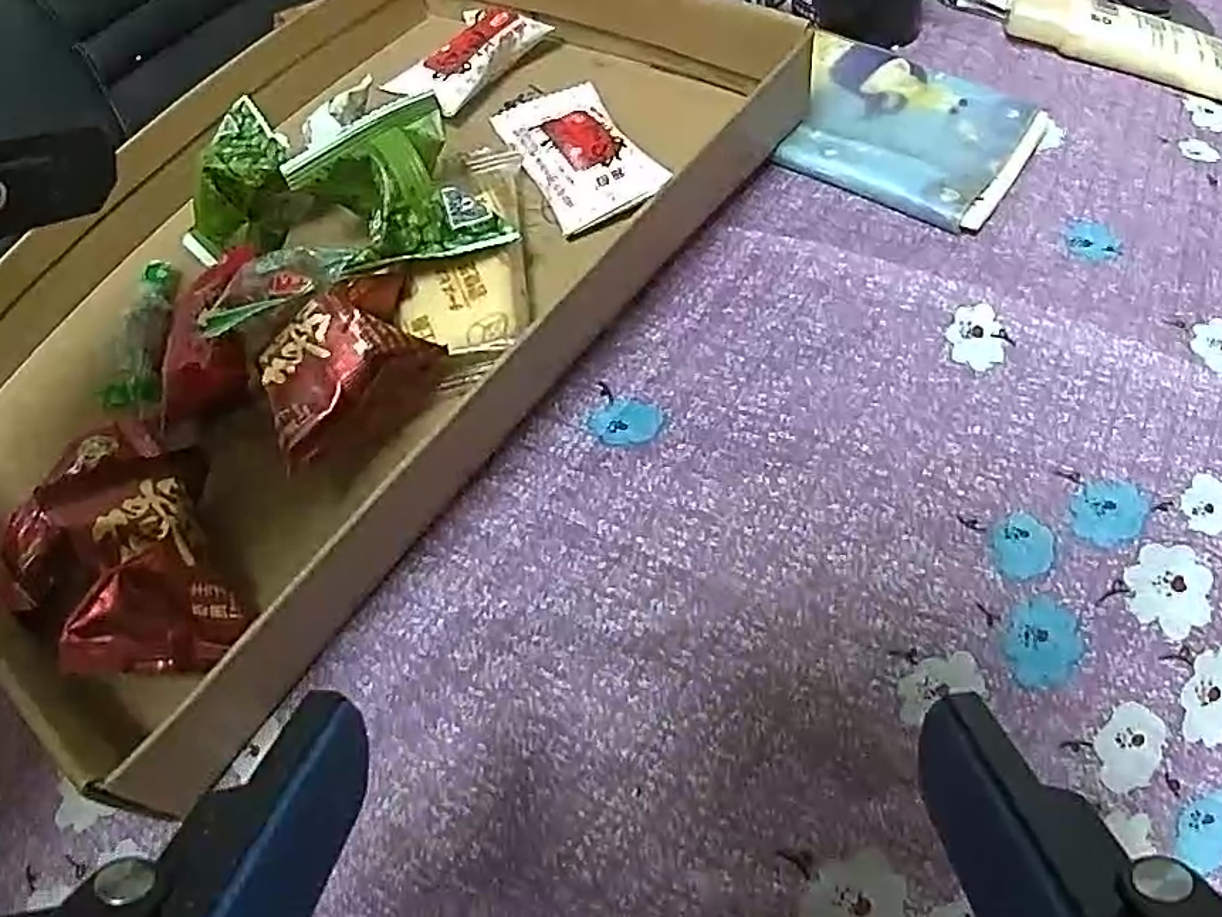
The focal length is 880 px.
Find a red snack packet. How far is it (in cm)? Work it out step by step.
Pixel: (341, 376)
Edges: (282, 448), (388, 324)
Size in the image = √((388 - 282)² + (448 - 324)²) = 163 px
Physical size ≈ 3.9 cm
Depth = focal length · physical size / size in the image = 880 · 3.9 / 163 = 21.1 cm
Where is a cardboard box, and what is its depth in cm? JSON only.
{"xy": [704, 81], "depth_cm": 29.6}
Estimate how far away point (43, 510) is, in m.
0.19
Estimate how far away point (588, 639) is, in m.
0.19
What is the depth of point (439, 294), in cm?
23.5
